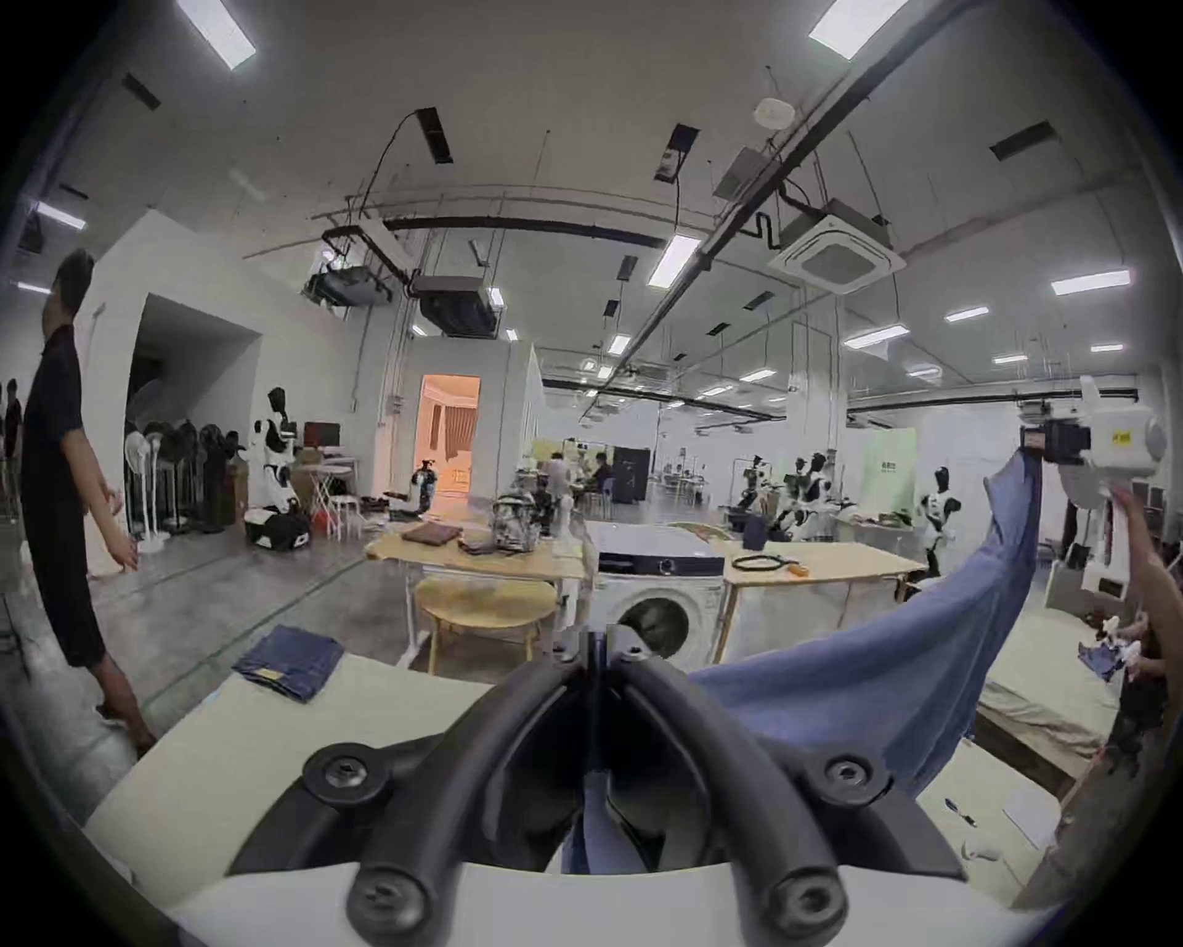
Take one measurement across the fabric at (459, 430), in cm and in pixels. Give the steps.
Actual span ~ 85.4 cm
Endpoints: (459, 452), (461, 407)
Span in pixels = sqrt((461 - 459)**2 + (452 - 407)**2) = 45 px
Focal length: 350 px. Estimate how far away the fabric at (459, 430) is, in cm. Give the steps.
Depth = focal length * actual span / span in pixels = 350 * 85.4 / 45 = 664.2 cm
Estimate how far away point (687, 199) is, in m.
4.18
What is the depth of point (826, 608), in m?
2.86
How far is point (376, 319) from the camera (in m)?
4.98
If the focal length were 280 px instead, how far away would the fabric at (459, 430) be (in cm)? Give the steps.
Depth = focal length * actual span / span in pixels = 280 * 85.4 / 45 = 531.4 cm
